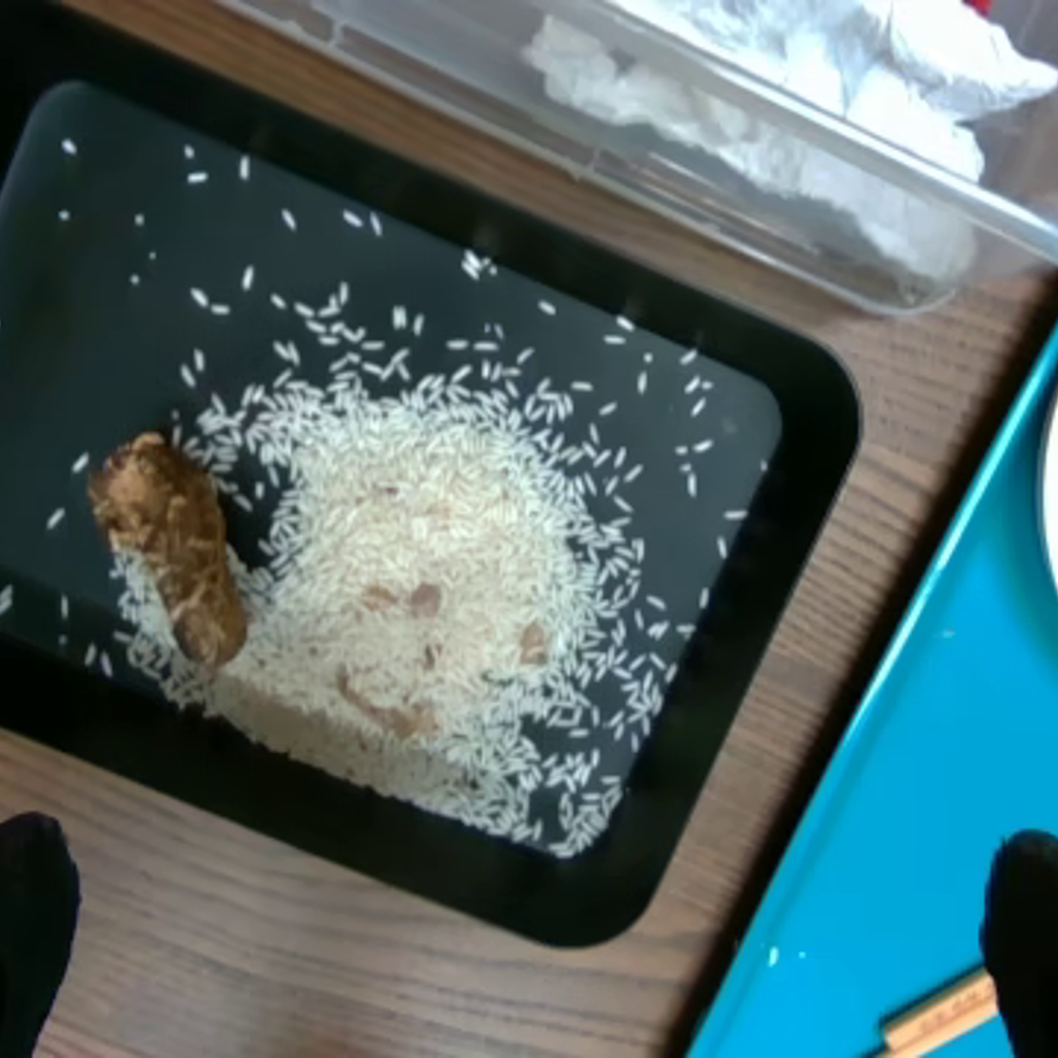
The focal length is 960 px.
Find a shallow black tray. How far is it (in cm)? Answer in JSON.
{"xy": [7, 48], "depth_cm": 26.0}
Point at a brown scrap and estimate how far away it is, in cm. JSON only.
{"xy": [151, 489], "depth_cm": 26.9}
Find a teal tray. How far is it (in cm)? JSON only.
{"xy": [997, 747], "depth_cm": 30.9}
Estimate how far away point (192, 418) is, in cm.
29.0
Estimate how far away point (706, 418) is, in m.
0.29
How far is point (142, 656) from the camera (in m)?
0.30
